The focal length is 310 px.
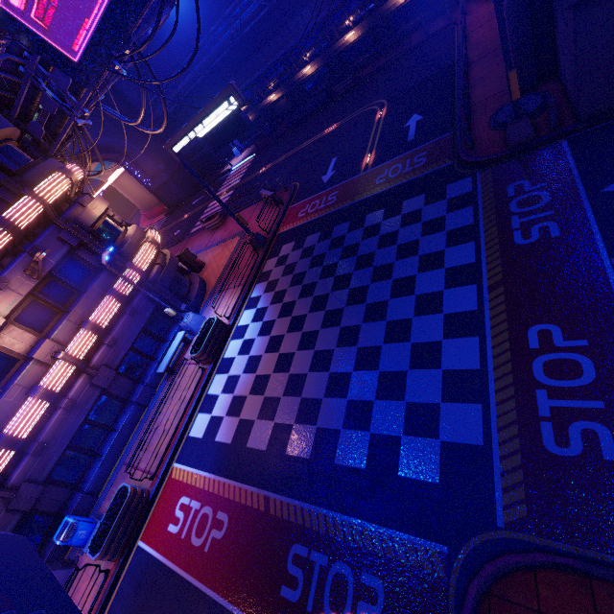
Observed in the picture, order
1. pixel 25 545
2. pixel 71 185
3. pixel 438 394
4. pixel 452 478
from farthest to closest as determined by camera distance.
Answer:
pixel 71 185 > pixel 438 394 > pixel 452 478 > pixel 25 545

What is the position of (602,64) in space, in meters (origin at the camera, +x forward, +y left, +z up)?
(8.91, -8.59, 7.03)

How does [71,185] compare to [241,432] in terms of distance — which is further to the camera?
[71,185]

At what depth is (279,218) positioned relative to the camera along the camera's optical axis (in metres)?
20.3

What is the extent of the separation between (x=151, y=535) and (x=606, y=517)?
12.8 meters

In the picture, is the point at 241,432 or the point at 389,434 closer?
the point at 389,434

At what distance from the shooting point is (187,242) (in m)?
30.5

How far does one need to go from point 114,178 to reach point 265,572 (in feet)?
191

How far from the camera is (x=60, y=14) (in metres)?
11.9

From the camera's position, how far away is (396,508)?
6953 mm

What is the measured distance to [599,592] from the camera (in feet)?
15.2

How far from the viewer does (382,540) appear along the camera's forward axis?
22.2 ft

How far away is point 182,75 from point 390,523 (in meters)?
44.5

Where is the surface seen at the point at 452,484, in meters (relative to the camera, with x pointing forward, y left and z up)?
(6.61, -3.13, -3.83)

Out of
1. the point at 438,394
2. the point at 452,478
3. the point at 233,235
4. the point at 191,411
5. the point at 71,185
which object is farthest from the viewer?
the point at 233,235

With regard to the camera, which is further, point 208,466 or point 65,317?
point 65,317

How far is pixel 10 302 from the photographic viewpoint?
1248 cm

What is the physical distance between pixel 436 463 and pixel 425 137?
50.5 ft

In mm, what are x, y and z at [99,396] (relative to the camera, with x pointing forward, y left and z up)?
(14852, 10048, -4339)

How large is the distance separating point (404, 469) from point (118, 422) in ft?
46.3

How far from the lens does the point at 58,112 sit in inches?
669

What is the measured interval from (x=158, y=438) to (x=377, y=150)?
62.7 ft

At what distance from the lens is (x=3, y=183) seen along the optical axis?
12.6 meters
